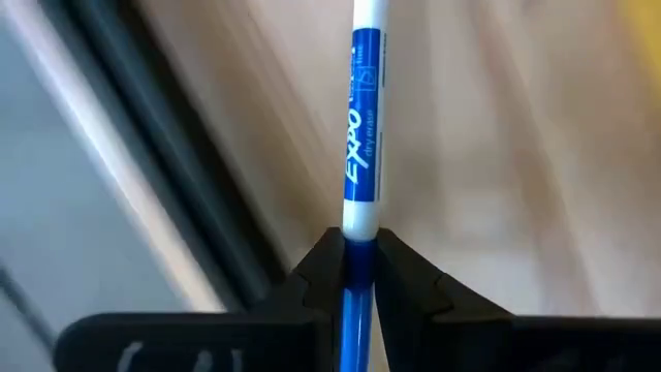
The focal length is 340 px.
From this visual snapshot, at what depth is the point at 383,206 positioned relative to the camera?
113 millimetres

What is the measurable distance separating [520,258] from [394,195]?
0.159ft

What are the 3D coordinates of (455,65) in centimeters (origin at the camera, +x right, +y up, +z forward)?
(3.7, 3.7, 10.1)

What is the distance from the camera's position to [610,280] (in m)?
0.11

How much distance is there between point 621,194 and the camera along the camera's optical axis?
0.10 meters

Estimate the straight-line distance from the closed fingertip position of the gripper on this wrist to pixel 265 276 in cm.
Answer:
3.5

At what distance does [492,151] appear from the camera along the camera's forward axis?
106mm

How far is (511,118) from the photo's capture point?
10.3 centimetres

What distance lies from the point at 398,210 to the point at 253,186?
50 millimetres

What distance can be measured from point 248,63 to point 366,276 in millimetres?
74

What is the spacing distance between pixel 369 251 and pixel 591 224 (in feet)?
0.25

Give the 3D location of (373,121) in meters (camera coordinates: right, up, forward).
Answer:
(0.011, 0.018, 0.092)

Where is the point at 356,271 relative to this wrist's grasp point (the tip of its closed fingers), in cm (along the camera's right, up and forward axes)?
(-0.3, -0.4, -1.7)

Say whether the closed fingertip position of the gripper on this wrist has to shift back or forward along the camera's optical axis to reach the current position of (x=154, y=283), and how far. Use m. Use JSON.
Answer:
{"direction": "forward", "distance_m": 0.022}

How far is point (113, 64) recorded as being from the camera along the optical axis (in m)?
0.10

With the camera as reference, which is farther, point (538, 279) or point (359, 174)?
point (538, 279)

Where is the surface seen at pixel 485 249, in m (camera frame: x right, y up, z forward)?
(0.052, -0.021, 0.113)

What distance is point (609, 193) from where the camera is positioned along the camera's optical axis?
4.14 inches

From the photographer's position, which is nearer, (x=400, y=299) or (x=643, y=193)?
(x=400, y=299)

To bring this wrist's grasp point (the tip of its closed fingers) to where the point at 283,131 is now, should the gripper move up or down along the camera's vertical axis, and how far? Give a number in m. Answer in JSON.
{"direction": "up", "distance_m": 0.038}

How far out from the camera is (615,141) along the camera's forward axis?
10.1cm

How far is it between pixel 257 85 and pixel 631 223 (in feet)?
0.42

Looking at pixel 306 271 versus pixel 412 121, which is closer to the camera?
pixel 306 271

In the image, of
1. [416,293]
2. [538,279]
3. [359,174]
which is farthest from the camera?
[538,279]

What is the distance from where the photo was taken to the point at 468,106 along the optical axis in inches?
4.07

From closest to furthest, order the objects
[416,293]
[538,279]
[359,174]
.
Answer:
1. [416,293]
2. [359,174]
3. [538,279]
